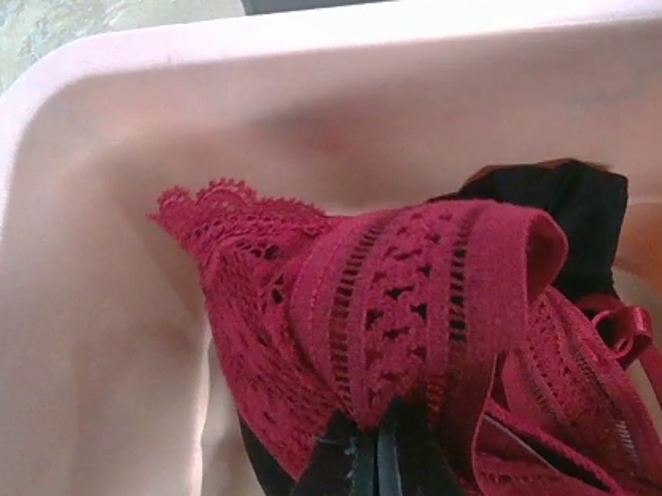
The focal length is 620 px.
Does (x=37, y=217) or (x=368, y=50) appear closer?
(x=368, y=50)

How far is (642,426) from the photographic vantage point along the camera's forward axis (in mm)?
120

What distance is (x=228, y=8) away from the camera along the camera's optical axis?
33.0 cm

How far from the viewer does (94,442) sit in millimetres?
179

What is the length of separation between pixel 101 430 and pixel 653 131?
0.573 feet

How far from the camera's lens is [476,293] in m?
0.077

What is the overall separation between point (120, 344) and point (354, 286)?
5.08 inches

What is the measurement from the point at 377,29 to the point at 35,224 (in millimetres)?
98

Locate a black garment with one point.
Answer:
(564, 210)

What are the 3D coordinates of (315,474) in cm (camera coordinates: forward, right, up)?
(7.1, -0.2, -2.5)

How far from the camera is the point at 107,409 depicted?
7.26 inches

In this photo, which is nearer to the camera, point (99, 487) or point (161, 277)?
point (99, 487)

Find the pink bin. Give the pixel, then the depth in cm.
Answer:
[96,153], 17.4 cm

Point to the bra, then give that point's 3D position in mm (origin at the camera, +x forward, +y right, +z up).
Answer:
(414, 313), at (79, 11, -8)

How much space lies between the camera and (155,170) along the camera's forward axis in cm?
19.3

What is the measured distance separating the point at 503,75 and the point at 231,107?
71mm

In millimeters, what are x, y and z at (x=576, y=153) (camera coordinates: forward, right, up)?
(176, 72, 28)

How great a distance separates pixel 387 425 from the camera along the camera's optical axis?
80 mm

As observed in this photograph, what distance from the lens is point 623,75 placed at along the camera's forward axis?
0.140 metres
